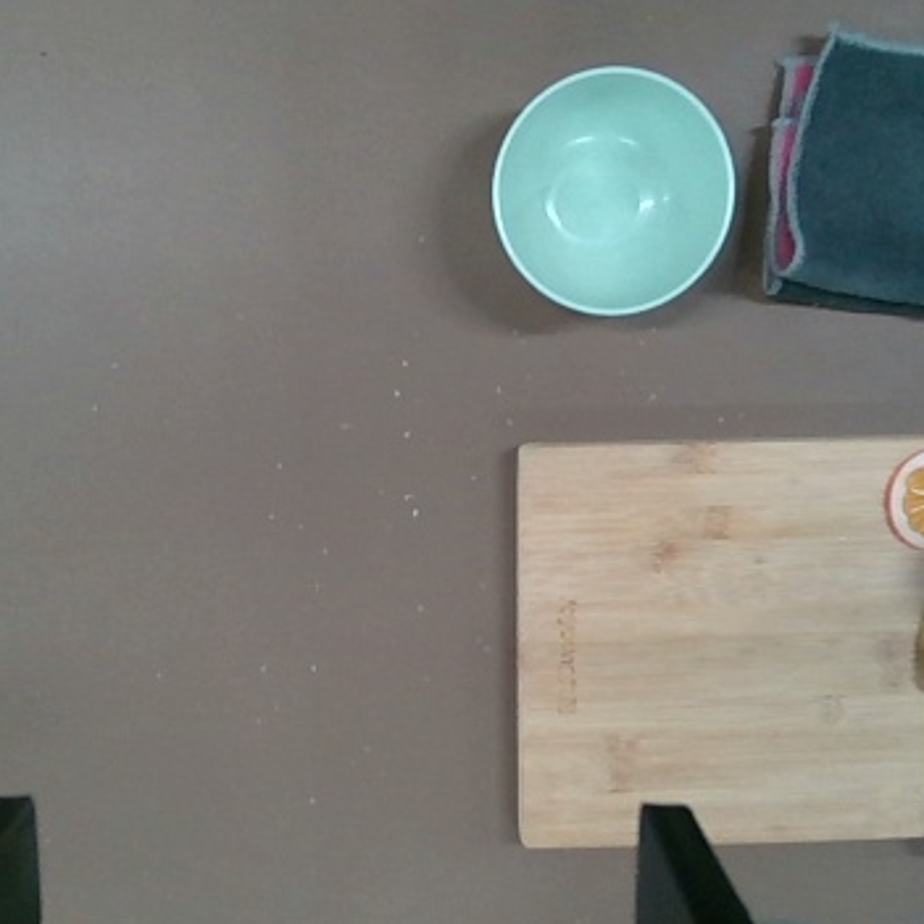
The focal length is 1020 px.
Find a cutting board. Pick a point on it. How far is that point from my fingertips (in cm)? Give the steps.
Where the fingertips would meet: at (347, 828), depth ≈ 16.4 cm
Cutting board: at (719, 596), depth ≈ 57.2 cm
Forward = object depth − fingertip depth = 57.2 − 16.4 = 40.8 cm
Right of the fingertips ≈ 18.2 cm
Down from the fingertips ≈ 1.8 cm
Straight-line distance = √(forward² + right² + down²) = √(40.8² + 18.2² + 1.8²) = 44.7 cm
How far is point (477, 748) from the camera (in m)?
0.601
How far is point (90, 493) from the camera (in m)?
0.577
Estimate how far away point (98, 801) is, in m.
0.606
